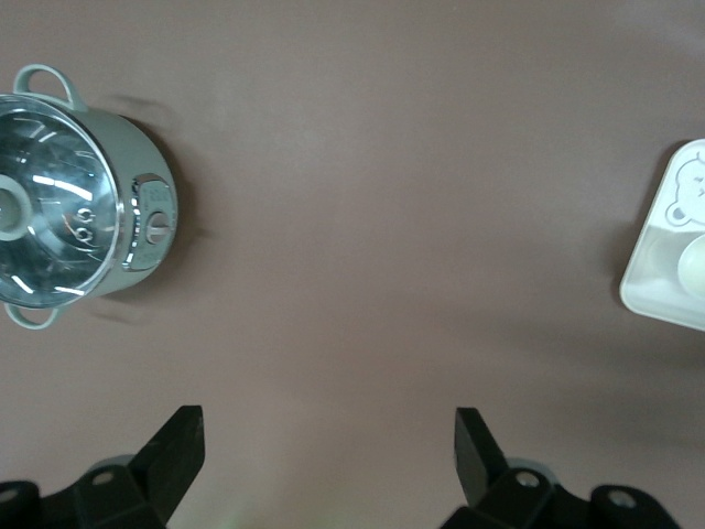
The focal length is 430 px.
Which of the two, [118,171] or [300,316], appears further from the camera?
[300,316]

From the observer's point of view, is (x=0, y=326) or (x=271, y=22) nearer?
(x=271, y=22)

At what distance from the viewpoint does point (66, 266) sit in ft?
1.848

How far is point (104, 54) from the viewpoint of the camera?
0.573 metres

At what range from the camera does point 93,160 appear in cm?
53.2

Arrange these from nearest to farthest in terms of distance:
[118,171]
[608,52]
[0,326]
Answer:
[118,171]
[608,52]
[0,326]

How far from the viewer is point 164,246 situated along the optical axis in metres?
0.556

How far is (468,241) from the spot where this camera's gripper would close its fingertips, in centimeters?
44.1

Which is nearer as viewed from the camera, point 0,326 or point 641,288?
point 641,288

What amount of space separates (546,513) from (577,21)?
1.901 ft

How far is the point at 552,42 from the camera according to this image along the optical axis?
510 mm

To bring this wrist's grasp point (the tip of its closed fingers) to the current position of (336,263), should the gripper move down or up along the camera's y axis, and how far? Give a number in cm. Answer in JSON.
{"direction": "up", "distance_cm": 7.0}

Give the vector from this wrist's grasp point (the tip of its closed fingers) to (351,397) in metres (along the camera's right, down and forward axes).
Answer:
(0.004, 0.125, 0.459)

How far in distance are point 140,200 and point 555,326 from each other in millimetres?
547

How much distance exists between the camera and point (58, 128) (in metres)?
0.482

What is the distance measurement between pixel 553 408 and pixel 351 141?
457mm

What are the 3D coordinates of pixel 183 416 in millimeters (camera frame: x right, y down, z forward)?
(-58, 49, 142)

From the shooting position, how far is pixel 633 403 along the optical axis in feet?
1.889

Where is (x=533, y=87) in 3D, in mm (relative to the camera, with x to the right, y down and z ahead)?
(218, -223, 521)

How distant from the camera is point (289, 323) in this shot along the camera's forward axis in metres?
0.614

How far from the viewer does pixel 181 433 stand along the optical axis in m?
0.133

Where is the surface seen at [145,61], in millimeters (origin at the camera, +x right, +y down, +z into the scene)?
(-282, -280, 569)

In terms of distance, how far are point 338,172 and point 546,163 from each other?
0.870 feet

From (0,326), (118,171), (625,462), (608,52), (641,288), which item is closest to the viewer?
(118,171)

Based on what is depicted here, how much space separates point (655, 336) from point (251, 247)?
556 millimetres

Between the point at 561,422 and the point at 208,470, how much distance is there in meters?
0.537

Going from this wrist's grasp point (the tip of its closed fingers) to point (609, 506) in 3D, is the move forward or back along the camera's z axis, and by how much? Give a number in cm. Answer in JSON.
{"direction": "back", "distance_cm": 6.9}
